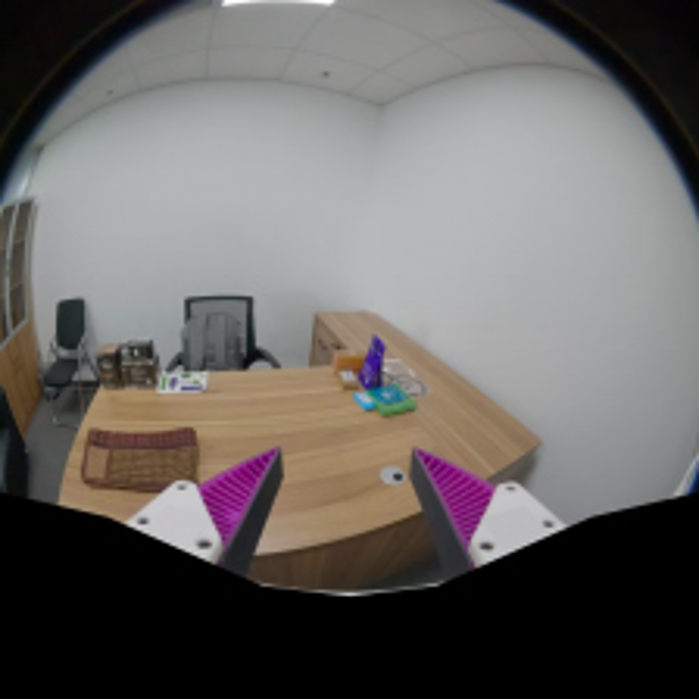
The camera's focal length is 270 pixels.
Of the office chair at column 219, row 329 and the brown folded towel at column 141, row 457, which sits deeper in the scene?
The office chair.
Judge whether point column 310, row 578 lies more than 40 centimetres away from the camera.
Yes.
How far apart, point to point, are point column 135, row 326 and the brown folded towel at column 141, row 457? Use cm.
162.9 centimetres.
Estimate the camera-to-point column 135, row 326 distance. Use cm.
159.3 centimetres.
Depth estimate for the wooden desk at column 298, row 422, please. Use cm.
79.2 centimetres.
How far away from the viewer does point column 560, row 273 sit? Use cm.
79.8 centimetres.
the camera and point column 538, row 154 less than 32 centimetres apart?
No.
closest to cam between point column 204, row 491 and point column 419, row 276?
Point column 204, row 491.
